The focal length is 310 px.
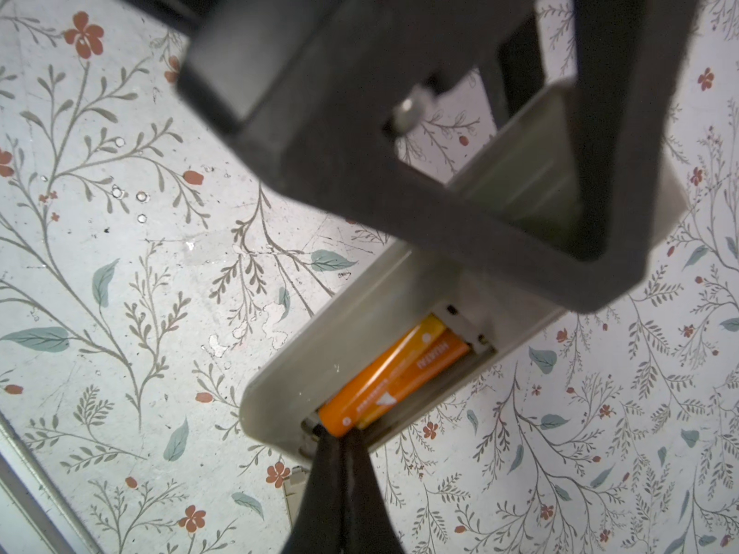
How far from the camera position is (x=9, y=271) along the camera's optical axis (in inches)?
6.08

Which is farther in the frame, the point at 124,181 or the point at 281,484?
the point at 281,484

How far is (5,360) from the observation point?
0.527 ft

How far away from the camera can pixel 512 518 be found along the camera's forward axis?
305mm

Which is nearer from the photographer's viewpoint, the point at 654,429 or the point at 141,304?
the point at 141,304

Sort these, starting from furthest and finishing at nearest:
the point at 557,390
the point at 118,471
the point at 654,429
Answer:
the point at 654,429 → the point at 557,390 → the point at 118,471

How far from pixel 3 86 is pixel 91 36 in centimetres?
5.0

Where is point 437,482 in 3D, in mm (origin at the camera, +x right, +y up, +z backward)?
(56, -162, -271)

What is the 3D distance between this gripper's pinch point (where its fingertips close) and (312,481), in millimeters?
24

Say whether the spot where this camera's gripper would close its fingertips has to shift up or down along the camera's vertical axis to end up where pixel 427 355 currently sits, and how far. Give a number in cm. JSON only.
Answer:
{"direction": "up", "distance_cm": 2.9}

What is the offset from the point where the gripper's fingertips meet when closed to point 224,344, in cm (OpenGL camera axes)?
(-8.7, 0.7, -10.2)

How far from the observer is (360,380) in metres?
0.086

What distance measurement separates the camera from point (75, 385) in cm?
17.4

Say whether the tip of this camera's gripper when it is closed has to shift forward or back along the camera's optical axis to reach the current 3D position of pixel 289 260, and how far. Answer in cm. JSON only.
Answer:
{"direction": "forward", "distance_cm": 10.6}

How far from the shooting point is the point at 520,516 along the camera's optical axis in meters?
0.308

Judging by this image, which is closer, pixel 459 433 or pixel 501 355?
pixel 501 355

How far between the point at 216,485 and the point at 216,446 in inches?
1.12

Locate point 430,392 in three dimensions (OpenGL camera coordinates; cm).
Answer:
(1.7, -3.2, -9.4)

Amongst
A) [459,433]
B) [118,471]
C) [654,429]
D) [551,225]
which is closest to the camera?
[551,225]

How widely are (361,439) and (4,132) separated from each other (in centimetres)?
22.8

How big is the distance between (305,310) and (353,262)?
4.5cm

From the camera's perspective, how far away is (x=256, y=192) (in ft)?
0.615

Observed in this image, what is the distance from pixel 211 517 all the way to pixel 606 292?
0.882 feet

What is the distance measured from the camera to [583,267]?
0.220 ft

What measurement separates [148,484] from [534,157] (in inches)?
10.70

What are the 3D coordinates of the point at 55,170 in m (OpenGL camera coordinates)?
(-0.173, 0.055, -0.153)

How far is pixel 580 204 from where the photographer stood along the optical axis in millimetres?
68
